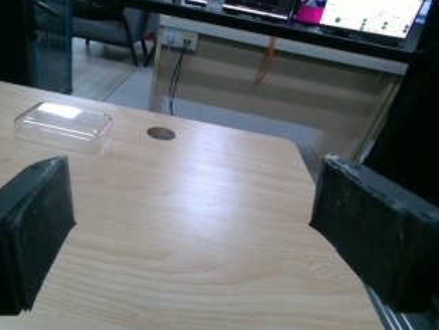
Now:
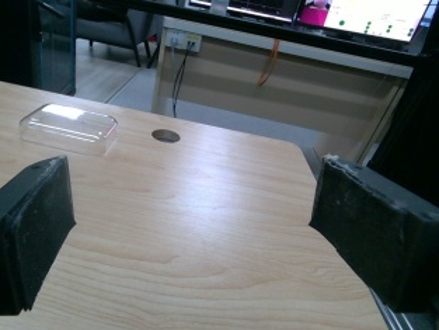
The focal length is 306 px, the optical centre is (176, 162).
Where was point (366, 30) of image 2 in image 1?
[362, 27]
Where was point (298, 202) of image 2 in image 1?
[292, 198]
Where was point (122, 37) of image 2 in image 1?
[119, 35]
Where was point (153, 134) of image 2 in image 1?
[148, 131]
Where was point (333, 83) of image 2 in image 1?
[329, 80]
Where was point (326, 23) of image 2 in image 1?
[322, 20]
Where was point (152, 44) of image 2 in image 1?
[148, 42]
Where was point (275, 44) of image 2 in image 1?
[271, 41]
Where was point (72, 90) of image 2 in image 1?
[69, 89]
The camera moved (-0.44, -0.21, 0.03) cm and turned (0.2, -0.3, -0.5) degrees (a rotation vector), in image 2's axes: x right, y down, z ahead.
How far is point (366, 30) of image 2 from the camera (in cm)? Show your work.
In image 1: (362, 27)
Lens distortion: small
Corrected for the turn = (362, 27) rotated by (-0.2, 0.3, 0.5) degrees = (365, 29)
Shift in x = 365 - 366 = -1 px, too small to triangulate
Depth ~ 147.1 cm
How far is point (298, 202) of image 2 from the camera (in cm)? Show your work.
In image 1: (292, 198)
Lens distortion: small
Corrected for the turn = (292, 198) rotated by (-0.2, 0.3, 0.5) degrees = (294, 200)
Shift in x = 294 - 298 = -4 px, too small to triangulate
Depth ~ 40.8 cm
